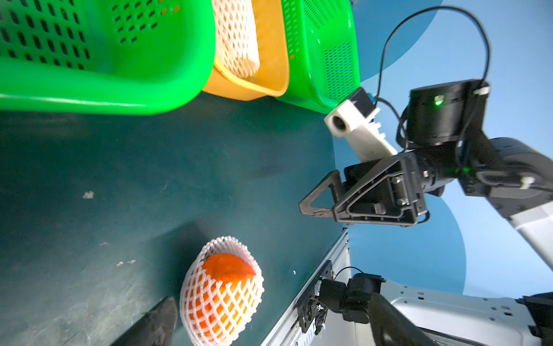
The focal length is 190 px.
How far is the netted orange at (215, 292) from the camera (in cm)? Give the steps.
Actual size ≈ 7.4 cm
Opposite edges: (186, 273), (251, 316)
Size in pixels = √((251 − 186)² + (316 − 273)²) = 78 px
Distance from the camera = focal length × actual size / size in pixels = 190 × 7.4 / 78 = 18.0 cm
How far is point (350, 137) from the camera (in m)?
0.237
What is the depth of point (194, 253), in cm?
22.0
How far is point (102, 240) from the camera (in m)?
0.156
